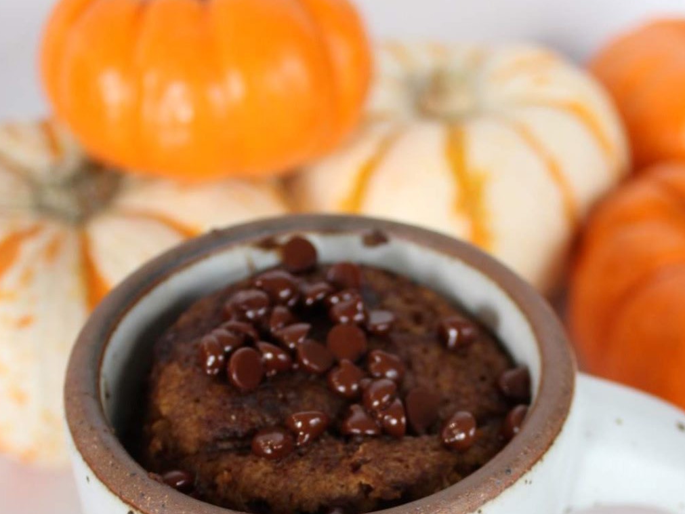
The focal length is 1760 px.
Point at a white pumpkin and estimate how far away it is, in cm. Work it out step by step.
Pixel: (479, 150)
Edges: (300, 173), (627, 155)
Size in the image = √((627 − 300)² + (173 − 155)²) = 327 px
Physical size ≈ 8.5 cm
Depth = focal length × physical size ÷ size in the image = 1760 × 8.5 ÷ 327 = 45.7 cm
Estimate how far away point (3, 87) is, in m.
0.542
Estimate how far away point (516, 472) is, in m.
0.287
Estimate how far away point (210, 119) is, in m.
0.419
